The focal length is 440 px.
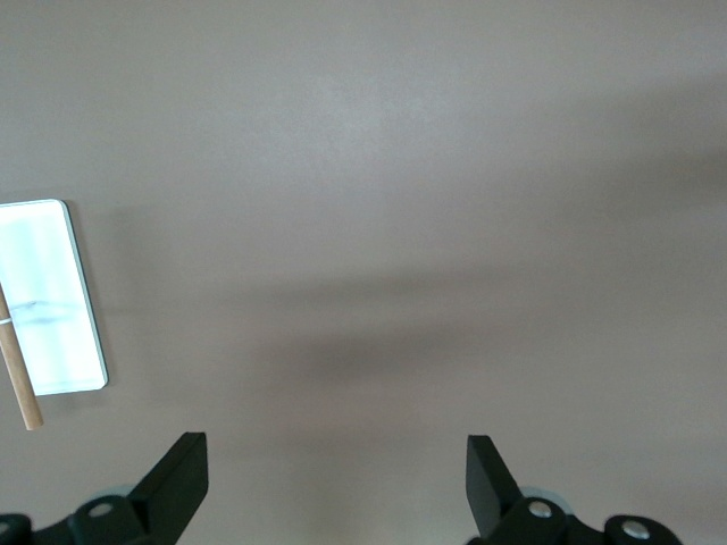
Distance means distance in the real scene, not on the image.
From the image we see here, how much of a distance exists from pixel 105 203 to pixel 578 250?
0.561 metres

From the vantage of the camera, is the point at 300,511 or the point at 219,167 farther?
the point at 300,511

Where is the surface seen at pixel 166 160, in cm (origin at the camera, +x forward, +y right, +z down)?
(50.0, -22.9, -13.4)

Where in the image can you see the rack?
(46, 300)

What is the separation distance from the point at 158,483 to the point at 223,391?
18.46 inches

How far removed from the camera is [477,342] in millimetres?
546

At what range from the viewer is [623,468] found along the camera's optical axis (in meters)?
0.582

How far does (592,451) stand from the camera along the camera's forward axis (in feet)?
1.892

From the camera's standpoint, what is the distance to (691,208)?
51.2cm

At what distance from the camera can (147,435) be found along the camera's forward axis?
57.1 cm

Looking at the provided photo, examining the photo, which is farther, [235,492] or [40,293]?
[235,492]

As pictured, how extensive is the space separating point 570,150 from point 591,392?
0.303m

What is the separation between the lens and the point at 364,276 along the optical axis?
0.529 m

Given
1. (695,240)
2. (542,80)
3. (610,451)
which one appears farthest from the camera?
(610,451)

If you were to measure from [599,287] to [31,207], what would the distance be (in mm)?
678

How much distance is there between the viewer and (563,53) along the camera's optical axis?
0.478 metres

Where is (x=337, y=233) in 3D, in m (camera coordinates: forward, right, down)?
(0.518, -0.034, -0.052)

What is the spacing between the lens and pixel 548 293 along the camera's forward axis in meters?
0.533
